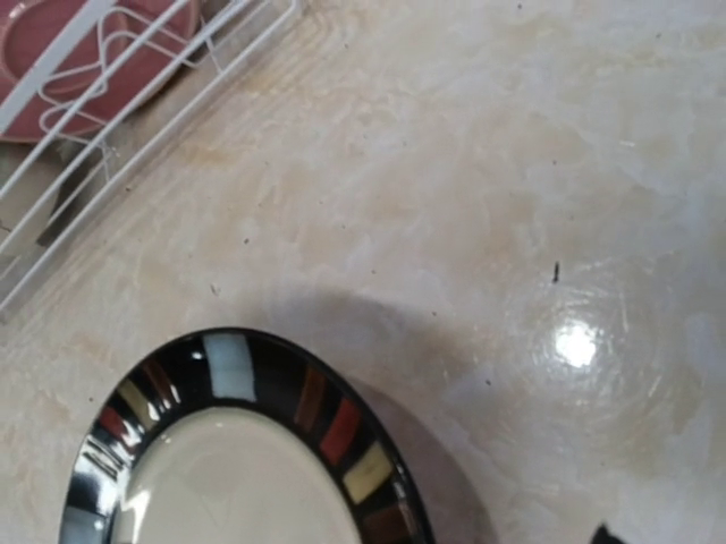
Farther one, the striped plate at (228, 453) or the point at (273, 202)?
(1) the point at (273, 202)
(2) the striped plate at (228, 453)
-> 1
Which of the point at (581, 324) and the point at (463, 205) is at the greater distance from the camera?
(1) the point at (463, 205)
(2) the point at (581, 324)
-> 1
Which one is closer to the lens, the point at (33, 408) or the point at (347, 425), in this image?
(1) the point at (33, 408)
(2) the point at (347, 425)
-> 2
